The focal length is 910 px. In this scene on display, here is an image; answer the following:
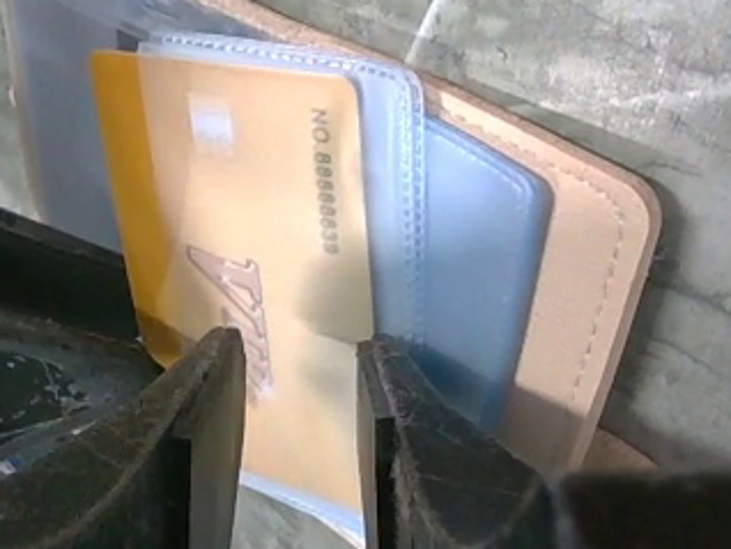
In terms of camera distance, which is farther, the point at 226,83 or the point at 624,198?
the point at 226,83

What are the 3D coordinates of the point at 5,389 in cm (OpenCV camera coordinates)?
(-6.8, 2.2, 16.9)

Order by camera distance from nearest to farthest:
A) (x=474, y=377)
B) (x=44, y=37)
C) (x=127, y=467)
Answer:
(x=127, y=467)
(x=474, y=377)
(x=44, y=37)

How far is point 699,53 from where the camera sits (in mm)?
99

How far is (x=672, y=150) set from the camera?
106 mm

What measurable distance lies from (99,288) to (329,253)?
0.056m

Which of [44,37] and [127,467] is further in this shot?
[44,37]

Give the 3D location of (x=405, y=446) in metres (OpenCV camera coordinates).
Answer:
(0.004, 0.017, 0.093)

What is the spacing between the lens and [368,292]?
14.4cm

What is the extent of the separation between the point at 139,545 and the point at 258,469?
117 millimetres

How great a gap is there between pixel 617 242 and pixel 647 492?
0.080 meters

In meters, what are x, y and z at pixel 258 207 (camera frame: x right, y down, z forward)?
(-0.018, -0.011, 0.151)

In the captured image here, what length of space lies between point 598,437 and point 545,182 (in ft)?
0.129

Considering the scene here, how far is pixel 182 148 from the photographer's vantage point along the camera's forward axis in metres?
0.156

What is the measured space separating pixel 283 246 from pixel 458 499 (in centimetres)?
7.9

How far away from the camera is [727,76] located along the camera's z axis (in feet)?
0.321

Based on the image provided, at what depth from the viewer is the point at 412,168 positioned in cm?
12.9

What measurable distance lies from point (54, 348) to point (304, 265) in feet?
0.166

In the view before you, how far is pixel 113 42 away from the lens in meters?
0.168

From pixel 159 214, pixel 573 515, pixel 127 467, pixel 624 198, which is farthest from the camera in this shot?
pixel 159 214

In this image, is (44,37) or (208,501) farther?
(44,37)

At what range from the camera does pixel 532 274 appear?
0.121 meters

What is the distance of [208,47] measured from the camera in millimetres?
148
